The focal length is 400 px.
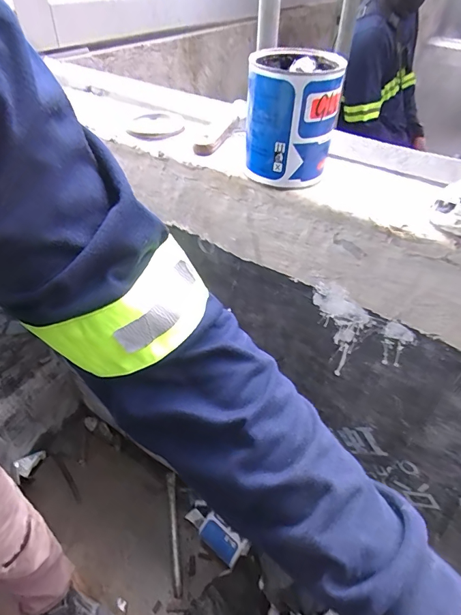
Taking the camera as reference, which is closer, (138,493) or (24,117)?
(24,117)

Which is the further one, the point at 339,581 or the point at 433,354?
the point at 433,354

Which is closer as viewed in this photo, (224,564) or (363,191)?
(363,191)

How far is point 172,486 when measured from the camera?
1211 mm

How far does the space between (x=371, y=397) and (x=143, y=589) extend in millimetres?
874

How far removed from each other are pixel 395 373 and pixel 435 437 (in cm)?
11.0

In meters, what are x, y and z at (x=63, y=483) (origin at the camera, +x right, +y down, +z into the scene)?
(-0.519, 0.547, 1.227)

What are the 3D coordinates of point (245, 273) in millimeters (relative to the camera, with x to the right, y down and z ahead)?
(23, -51, 581)

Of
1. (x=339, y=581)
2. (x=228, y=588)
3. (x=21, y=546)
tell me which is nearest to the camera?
(x=339, y=581)

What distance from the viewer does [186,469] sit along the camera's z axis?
275mm

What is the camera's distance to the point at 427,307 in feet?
1.479

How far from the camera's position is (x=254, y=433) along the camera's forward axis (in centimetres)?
25.3

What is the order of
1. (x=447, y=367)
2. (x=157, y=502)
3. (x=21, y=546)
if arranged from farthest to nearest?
(x=157, y=502)
(x=21, y=546)
(x=447, y=367)

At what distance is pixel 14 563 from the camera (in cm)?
63.3

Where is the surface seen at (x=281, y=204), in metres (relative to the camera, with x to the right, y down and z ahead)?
(0.062, -0.124, 0.476)

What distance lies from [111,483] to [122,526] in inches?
5.34

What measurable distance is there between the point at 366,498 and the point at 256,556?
97.6 cm

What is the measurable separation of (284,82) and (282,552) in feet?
1.359

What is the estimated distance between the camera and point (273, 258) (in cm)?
53.8

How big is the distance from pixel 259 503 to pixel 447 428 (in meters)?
0.383

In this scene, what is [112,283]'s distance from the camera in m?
0.218

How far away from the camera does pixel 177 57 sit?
4.014ft

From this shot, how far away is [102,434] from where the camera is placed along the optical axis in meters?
1.342
